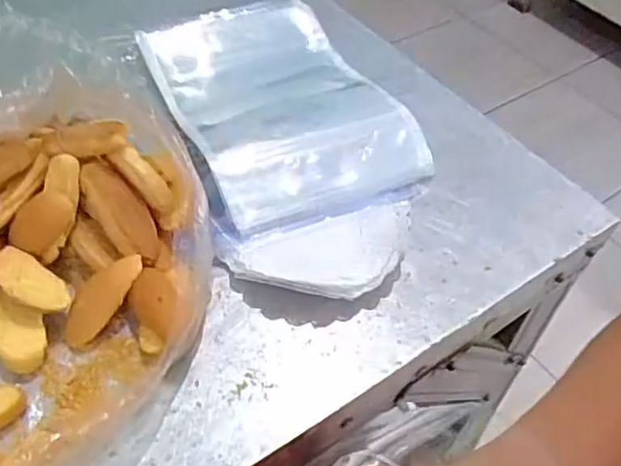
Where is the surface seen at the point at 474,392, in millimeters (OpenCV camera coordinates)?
(187, 182, 729)

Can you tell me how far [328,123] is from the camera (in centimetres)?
59.0

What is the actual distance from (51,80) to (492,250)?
39.2 cm

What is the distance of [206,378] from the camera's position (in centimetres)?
46.4

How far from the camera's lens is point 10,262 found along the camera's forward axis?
48.7cm

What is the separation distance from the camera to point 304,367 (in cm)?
47.5

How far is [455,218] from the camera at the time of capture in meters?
0.579

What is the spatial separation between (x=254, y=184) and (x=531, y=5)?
174.7 cm

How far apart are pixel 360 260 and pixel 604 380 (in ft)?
0.721

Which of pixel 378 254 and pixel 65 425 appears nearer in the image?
pixel 65 425

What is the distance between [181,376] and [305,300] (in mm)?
109

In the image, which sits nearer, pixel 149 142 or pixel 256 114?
pixel 149 142

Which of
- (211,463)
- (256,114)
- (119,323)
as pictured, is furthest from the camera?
(256,114)

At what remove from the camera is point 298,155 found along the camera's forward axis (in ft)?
1.855

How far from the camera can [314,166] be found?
0.569 m

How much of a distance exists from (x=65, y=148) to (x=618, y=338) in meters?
0.435

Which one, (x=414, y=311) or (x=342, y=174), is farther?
(x=342, y=174)

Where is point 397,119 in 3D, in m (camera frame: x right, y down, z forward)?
(0.081, -0.106, 0.600)

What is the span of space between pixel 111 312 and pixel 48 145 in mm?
160

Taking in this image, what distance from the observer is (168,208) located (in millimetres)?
515

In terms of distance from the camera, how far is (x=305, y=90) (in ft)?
2.099

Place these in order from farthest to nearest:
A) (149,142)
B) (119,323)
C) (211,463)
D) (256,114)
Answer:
(256,114), (149,142), (119,323), (211,463)

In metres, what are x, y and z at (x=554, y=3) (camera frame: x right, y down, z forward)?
(0.759, -0.712, 1.986)
